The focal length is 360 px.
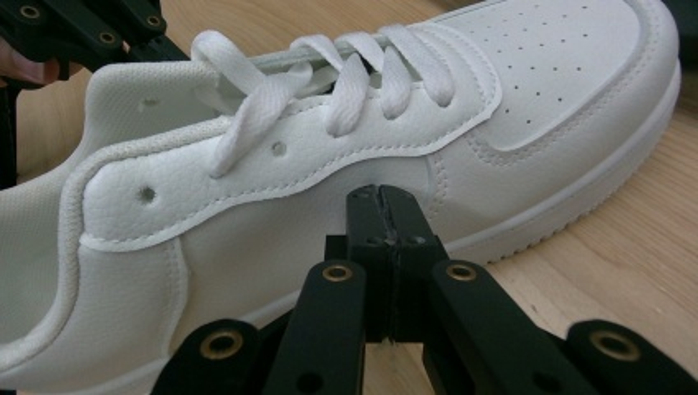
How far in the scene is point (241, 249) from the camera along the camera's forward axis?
9.2cm

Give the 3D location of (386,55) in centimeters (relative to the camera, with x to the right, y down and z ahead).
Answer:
(1.2, -4.4, 11.0)

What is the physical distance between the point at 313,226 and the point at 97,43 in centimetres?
11.5

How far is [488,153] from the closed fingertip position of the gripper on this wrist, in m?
0.045

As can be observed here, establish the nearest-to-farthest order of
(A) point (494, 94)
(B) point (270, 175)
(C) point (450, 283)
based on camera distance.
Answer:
(C) point (450, 283) < (B) point (270, 175) < (A) point (494, 94)

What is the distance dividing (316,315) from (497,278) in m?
0.099

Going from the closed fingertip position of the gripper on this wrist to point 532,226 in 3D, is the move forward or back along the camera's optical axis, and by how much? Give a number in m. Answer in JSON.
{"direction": "forward", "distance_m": 0.021}

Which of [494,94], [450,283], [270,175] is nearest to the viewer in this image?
[450,283]

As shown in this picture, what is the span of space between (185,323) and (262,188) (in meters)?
0.043

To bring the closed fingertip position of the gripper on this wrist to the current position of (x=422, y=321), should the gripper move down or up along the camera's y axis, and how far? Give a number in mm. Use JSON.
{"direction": "down", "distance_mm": 19}

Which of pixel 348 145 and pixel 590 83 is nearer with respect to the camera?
pixel 348 145

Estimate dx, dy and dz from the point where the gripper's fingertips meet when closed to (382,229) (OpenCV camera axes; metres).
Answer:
(-0.001, -0.001, -0.030)

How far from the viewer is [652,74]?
12.3cm

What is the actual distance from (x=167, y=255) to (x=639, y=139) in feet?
0.481

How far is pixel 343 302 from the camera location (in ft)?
0.205

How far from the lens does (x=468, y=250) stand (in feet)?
0.395

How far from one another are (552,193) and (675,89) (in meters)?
0.050

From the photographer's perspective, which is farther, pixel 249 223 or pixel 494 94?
pixel 494 94

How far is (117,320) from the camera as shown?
88 mm

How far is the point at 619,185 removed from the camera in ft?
0.457

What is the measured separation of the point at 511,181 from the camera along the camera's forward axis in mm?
123

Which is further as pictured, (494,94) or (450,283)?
(494,94)

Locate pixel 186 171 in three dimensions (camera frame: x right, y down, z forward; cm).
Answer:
(-3.7, -0.6, 8.2)

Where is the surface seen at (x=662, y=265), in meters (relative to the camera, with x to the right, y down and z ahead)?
(0.111, 0.024, 0.124)

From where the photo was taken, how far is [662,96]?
11.8 cm

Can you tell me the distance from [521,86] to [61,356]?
0.145 meters

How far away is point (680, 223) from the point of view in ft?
0.425
